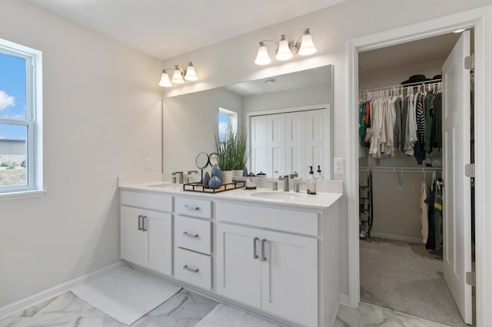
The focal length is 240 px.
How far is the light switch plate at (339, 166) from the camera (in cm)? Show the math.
Endpoints: (338, 157), (338, 173)
Real size ~ 13.0 cm
Apparent size = 173 - 157 = 16 px
Distance from the camera = focal length * real size / apparent size = 240 * 13.0 / 16 = 195.0 cm
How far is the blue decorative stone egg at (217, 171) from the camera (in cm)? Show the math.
Endpoints: (216, 163), (221, 181)
Real size ~ 16.9 cm
Apparent size = sqrt((221 - 216)**2 + (181 - 163)**2) = 19 px
Distance from the camera = focal length * real size / apparent size = 240 * 16.9 / 19 = 213.5 cm
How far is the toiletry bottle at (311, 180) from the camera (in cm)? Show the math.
Endpoints: (311, 166), (311, 194)
Real size ~ 23.1 cm
Apparent size = 194 - 166 = 28 px
Distance from the camera = focal length * real size / apparent size = 240 * 23.1 / 28 = 198.0 cm
